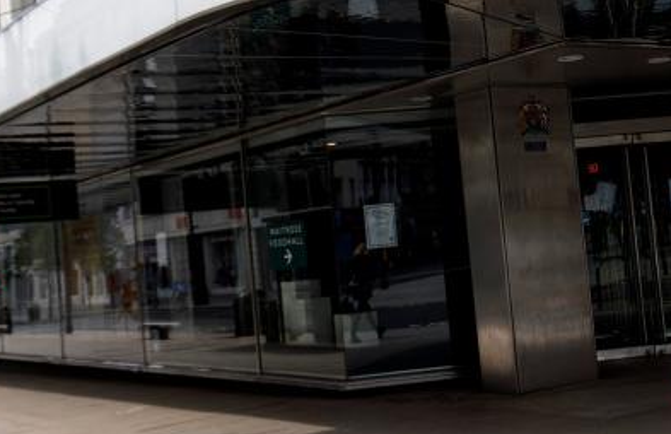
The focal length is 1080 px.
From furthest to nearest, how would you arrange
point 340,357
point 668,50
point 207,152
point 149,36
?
point 207,152, point 340,357, point 668,50, point 149,36

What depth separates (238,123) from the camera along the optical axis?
1342 centimetres

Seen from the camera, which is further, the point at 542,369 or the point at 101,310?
the point at 101,310

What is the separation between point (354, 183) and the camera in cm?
1237

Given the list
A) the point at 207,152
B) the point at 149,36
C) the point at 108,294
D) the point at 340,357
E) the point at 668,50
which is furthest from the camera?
the point at 108,294

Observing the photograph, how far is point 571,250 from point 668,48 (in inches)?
90.7

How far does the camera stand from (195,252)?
1561 centimetres

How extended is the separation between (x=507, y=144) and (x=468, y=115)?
56 centimetres

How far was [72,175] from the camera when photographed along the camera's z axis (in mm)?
18276

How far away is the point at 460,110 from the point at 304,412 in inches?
140

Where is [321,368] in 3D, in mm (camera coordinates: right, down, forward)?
(-140, 1757, 12739)

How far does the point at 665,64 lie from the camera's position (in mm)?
11145

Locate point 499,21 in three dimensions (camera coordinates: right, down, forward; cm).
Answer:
(130, -155, 846)

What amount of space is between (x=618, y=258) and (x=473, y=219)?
2844 millimetres

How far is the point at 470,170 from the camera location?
11155 mm

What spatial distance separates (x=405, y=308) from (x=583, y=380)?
218cm

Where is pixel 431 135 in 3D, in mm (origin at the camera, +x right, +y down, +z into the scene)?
(1096, -925, 12281)

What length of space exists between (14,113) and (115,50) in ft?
10.9

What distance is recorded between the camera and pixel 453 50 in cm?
950

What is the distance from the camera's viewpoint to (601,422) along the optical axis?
8870 millimetres

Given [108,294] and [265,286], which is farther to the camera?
[108,294]

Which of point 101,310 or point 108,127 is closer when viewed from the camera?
point 108,127

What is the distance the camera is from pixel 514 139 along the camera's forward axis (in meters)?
10.9
